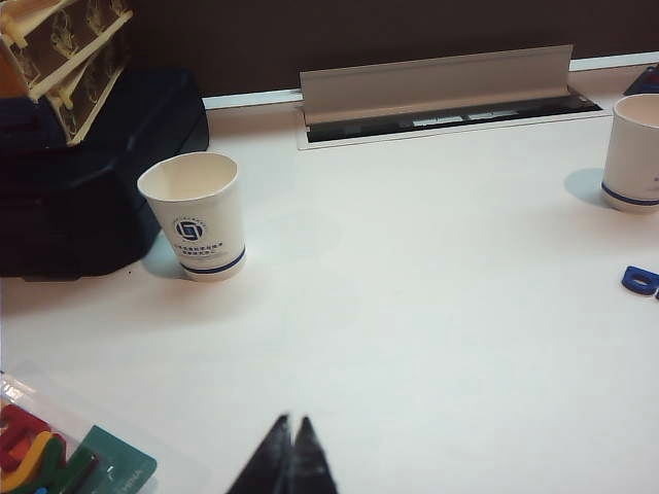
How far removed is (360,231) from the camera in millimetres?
424

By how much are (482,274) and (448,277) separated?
2.7 cm

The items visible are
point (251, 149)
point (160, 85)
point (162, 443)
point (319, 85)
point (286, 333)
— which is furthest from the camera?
point (319, 85)

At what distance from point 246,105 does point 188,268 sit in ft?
1.21

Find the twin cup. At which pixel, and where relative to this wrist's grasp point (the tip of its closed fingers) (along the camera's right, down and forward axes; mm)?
(196, 216), offset (-92, -60, 239)

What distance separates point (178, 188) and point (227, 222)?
58 mm

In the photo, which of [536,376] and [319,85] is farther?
[319,85]

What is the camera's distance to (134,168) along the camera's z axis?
1.280 feet

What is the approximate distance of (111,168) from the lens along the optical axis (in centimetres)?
36.4

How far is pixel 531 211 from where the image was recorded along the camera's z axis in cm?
43.1

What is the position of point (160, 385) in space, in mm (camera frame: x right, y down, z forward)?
(-116, 90, 307)

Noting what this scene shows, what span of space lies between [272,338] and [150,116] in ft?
0.80

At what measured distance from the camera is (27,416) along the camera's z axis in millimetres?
248

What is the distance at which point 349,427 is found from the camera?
0.28 m

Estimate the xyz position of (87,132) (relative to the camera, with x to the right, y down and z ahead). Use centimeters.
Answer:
(-21.9, -10.1, 40.9)

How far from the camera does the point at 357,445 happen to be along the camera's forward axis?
0.27m

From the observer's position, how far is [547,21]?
2.085 feet

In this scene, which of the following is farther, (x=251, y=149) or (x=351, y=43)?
(x=351, y=43)
